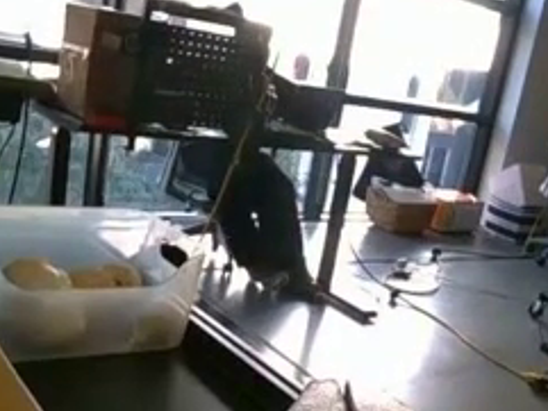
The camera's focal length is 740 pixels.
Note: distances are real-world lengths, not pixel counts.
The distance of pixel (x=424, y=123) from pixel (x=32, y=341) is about 512cm.
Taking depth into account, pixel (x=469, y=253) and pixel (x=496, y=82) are 139cm apart.
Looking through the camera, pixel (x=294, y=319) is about 332cm away.
